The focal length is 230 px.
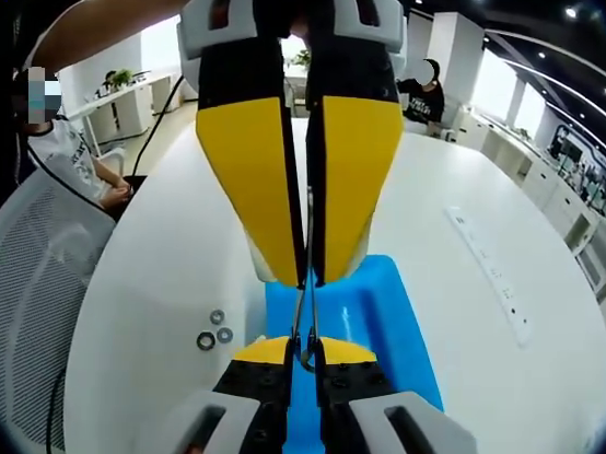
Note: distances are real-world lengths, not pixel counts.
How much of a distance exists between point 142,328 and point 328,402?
0.707 ft

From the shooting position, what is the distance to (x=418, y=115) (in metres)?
1.727

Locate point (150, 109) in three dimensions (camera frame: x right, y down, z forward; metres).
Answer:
(-2.225, -1.728, 2.522)

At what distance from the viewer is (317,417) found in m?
0.143

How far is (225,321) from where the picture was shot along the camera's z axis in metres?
0.204

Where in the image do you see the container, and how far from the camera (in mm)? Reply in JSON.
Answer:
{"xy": [393, 328], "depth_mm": 189}

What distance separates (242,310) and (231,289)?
0.092ft

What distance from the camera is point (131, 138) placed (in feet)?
7.833

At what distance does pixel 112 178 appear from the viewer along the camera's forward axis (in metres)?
0.637

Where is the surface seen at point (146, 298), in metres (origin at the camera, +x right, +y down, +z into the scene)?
(-0.175, 0.077, 0.205)

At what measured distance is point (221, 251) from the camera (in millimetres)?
268

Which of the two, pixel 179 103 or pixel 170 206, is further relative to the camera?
pixel 179 103

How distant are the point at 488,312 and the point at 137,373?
1.372ft

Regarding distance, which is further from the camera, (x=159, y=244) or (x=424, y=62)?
(x=424, y=62)

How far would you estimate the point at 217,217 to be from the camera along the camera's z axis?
311mm

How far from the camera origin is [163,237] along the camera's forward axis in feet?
0.894

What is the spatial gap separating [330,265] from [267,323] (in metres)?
0.156

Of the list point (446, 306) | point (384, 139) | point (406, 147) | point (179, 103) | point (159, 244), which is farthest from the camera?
point (179, 103)
